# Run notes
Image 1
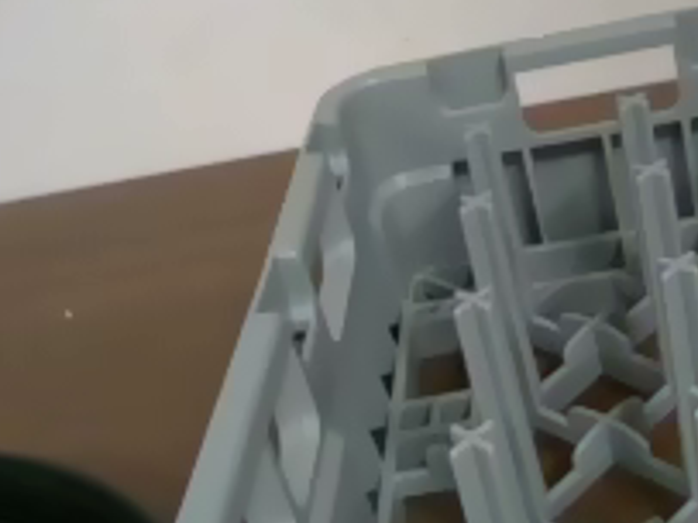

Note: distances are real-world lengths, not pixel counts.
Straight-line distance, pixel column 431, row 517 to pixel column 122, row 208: 348 millimeters.
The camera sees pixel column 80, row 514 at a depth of 391 millimeters.
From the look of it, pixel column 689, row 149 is 422 millimeters from the camera.
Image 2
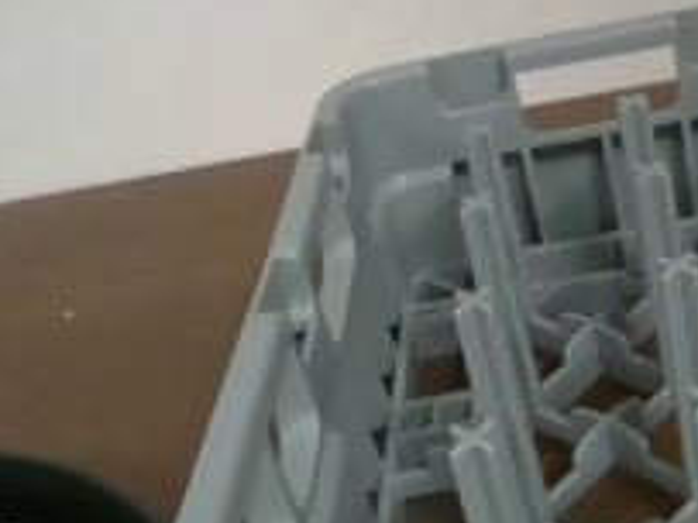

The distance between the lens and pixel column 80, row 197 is 673 millimeters.
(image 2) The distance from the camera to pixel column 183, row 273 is 558 millimeters.
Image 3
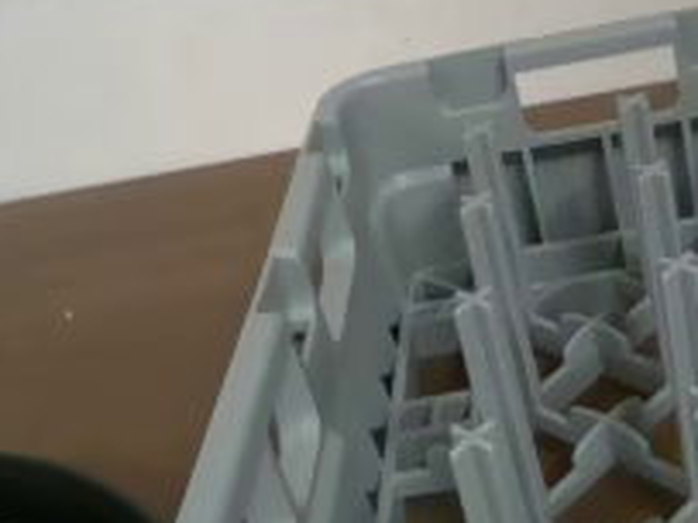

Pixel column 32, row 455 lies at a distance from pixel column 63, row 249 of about 181 millimeters.
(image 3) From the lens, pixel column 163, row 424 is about 452 millimeters away.
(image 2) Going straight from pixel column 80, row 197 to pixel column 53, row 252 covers 64 millimeters.
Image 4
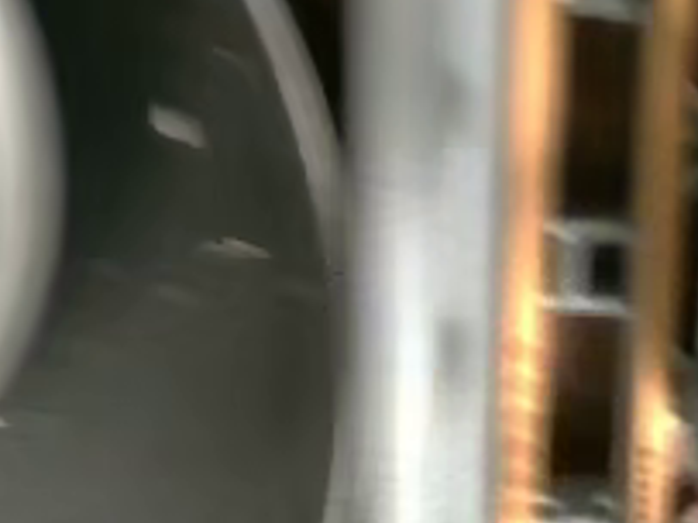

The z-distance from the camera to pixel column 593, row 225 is 216 millimeters.
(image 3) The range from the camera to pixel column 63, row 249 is 619 millimeters.
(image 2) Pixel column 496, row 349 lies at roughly 324 millimeters from the camera.
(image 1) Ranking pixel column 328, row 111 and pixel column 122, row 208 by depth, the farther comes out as pixel column 122, row 208.
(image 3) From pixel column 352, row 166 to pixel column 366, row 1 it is 220 millimeters.
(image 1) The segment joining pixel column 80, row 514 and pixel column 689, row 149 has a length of 255 millimeters.
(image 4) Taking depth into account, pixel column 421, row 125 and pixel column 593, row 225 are 93 millimeters apart.
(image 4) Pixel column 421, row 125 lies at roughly 133 millimeters from the camera.
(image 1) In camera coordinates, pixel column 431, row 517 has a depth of 348 millimeters.
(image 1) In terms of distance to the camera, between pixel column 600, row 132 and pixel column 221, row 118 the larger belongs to pixel column 221, row 118.
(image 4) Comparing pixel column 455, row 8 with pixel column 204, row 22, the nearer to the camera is pixel column 455, row 8.
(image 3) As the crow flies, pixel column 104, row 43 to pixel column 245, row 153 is 97 millimeters.
